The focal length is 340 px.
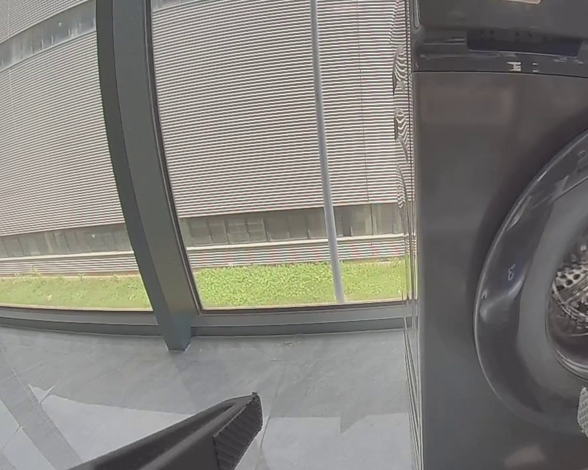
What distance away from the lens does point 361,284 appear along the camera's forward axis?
1.109 metres

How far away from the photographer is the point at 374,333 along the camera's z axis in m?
1.059

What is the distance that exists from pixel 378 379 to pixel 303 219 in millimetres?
523

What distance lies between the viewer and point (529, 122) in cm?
26.2

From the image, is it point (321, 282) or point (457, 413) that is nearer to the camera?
point (457, 413)

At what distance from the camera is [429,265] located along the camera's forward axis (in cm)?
33.8

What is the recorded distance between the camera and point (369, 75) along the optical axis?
877 millimetres

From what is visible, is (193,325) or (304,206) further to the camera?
(193,325)

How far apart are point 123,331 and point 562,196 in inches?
57.38

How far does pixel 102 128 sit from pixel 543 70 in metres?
1.225

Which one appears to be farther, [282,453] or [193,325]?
[193,325]

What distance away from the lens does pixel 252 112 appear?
996 millimetres

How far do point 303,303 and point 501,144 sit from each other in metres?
0.976

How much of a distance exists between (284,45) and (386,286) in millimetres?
799

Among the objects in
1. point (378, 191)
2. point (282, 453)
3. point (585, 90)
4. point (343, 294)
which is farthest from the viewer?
point (343, 294)

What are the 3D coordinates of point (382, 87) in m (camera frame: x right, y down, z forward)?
(0.226, -0.409, 0.879)

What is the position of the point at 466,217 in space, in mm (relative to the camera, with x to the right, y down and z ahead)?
(170, -17, 311)

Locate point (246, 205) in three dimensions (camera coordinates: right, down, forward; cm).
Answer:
(-15.0, -9.0, 110.4)

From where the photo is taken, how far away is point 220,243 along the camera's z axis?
1.180 m

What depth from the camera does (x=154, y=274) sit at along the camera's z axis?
3.506 feet

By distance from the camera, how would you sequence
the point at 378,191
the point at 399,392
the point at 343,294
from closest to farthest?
the point at 399,392 < the point at 378,191 < the point at 343,294

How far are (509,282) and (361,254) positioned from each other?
781 millimetres

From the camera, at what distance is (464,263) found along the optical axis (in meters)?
0.328
